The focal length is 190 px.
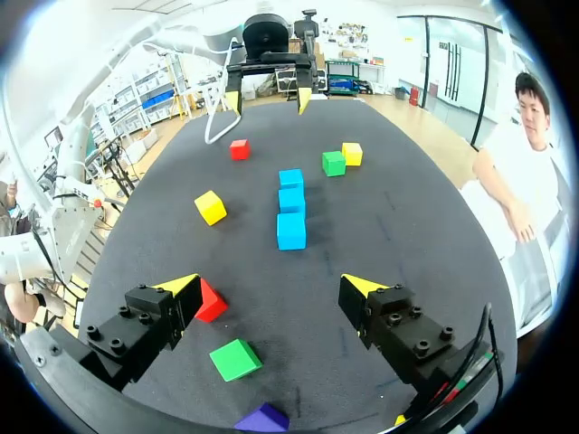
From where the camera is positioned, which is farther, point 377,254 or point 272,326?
point 377,254

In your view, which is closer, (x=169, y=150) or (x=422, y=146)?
(x=169, y=150)

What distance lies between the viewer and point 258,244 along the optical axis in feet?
0.739

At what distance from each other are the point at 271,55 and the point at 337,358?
1.300ft

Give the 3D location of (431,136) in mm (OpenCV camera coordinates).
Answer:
(2256, -1084, 1945)

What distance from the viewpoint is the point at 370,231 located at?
0.217 meters

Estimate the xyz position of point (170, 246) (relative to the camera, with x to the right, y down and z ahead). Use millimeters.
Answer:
(-149, 50, 235)

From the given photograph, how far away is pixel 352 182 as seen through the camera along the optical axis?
283mm

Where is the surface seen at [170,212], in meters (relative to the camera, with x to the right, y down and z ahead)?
(-0.177, 0.003, 0.284)

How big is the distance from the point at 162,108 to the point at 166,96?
1.262 ft

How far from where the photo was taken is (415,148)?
1.122 feet

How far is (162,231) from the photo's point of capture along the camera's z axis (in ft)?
0.841

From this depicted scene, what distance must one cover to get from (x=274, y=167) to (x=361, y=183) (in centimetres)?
15.0

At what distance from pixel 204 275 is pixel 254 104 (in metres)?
3.628

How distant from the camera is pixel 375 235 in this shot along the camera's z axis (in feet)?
0.695

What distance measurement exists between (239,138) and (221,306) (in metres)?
0.381

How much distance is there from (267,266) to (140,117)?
13.753 feet

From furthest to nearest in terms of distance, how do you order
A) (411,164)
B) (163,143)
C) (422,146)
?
(163,143)
(422,146)
(411,164)

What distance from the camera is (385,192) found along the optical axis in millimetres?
260

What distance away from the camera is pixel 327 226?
0.232 m

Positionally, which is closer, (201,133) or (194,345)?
(194,345)

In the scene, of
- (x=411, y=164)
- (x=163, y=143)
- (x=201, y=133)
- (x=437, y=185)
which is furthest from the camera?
(x=163, y=143)

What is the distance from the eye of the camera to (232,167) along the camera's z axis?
13.69 inches
